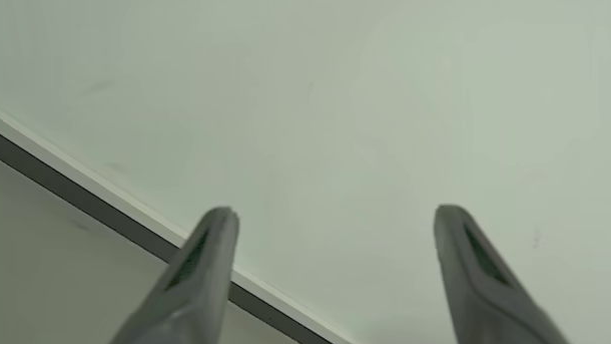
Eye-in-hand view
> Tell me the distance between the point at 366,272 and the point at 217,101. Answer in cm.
36.9cm.
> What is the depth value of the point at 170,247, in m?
0.787m.
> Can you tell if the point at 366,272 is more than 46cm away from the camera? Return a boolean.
True
